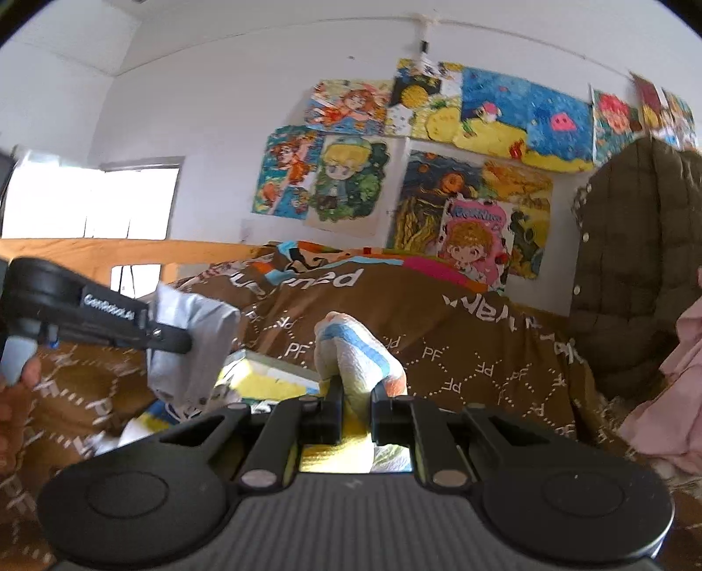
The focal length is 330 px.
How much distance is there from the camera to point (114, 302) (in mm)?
126

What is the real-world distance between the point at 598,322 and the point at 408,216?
67.6 cm

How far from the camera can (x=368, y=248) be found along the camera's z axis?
3.463 ft

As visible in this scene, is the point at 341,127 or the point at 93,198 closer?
the point at 341,127

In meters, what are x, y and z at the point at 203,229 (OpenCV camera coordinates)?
(-0.654, -0.329, 1.274)

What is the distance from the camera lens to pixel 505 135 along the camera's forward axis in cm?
91.5

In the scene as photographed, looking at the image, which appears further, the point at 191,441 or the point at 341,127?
the point at 341,127

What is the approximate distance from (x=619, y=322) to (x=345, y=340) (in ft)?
2.295

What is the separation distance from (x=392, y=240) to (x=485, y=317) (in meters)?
0.531

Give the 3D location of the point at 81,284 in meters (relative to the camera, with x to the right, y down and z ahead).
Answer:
(-0.116, -0.009, 0.102)

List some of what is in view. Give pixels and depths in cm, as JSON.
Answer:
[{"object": "striped towel", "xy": [358, 356], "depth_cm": 13.8}]

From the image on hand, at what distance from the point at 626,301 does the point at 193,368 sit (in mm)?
787

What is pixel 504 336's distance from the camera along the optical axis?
1.839 ft

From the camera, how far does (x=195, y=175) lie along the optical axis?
1.266 m

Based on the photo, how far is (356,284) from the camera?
656mm

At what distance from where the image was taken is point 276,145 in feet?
3.751

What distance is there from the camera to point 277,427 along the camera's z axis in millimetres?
77

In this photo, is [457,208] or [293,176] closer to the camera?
[457,208]
